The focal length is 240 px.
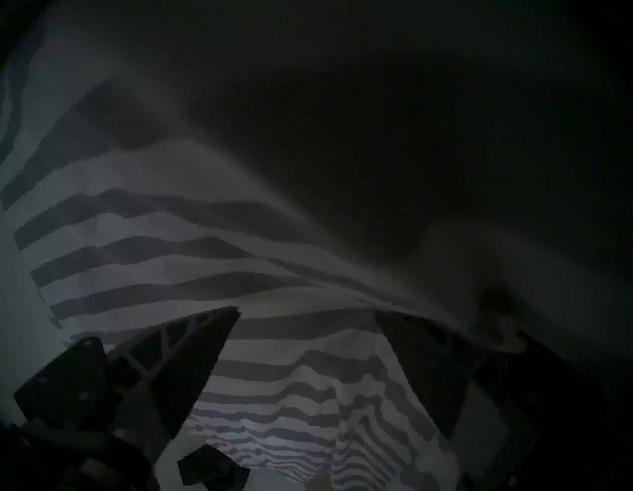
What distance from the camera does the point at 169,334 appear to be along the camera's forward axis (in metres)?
0.08
